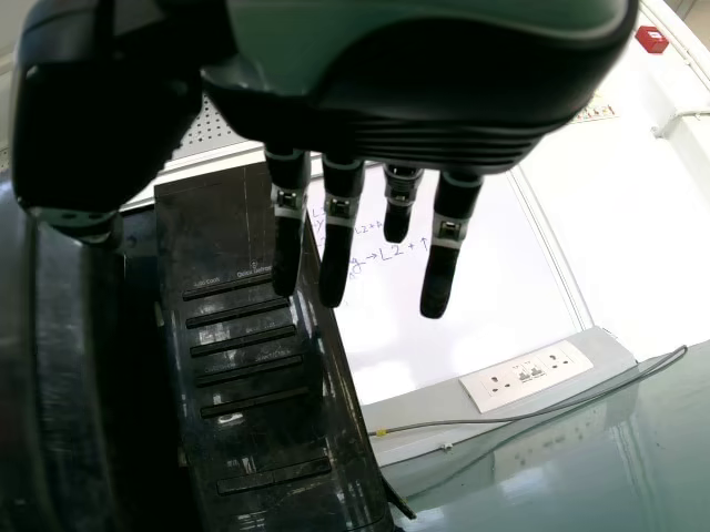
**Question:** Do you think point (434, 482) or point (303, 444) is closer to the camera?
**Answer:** point (303, 444)

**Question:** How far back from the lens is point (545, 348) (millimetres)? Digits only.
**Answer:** 754

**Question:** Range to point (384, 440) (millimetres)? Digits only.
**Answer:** 636

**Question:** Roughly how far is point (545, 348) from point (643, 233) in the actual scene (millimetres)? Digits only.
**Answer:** 415

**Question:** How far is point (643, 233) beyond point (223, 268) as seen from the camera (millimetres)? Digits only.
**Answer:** 618

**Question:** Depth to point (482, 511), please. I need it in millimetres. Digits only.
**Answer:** 569

